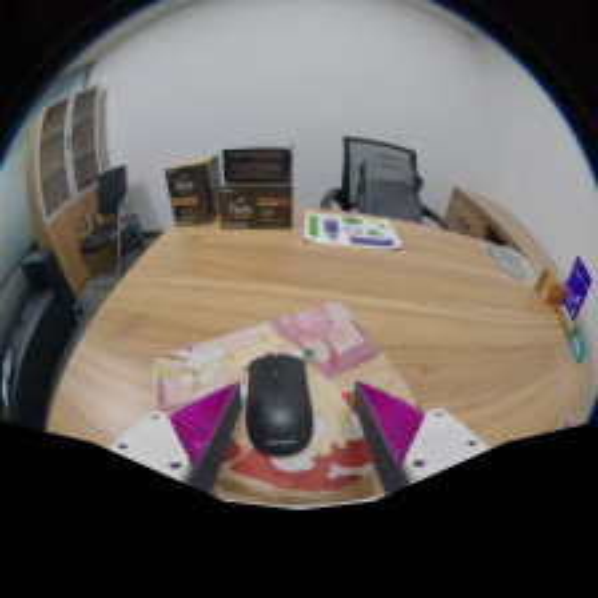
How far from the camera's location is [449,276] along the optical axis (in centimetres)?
38.3

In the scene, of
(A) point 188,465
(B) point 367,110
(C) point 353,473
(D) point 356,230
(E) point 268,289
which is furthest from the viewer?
(B) point 367,110

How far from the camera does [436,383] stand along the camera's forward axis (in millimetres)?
232

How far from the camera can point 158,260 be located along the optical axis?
38.3cm

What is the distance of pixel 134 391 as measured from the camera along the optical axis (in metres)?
0.204

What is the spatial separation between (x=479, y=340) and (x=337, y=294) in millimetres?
240

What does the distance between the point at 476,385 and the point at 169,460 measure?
329 millimetres

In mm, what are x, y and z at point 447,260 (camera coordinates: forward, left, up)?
(423, -316, 81)

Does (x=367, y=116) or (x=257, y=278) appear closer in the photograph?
(x=257, y=278)

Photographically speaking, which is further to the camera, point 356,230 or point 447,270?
point 356,230

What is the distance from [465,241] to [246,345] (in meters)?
0.606

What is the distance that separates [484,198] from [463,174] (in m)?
0.375

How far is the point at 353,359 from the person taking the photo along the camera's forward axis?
0.255m

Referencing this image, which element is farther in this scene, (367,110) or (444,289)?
(367,110)

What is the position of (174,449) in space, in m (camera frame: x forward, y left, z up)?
(0.069, 0.051, -0.062)

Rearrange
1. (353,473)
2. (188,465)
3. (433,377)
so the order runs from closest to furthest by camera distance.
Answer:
(188,465)
(353,473)
(433,377)

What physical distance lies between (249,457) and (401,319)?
0.258m

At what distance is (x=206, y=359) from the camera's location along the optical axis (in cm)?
24.6

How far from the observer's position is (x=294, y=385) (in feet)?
0.669

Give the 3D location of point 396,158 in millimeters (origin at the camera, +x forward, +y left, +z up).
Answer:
(961, -496, 711)

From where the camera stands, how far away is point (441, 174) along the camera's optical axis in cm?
128.6

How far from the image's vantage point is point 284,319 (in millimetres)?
295

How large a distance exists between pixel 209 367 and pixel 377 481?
0.214 m
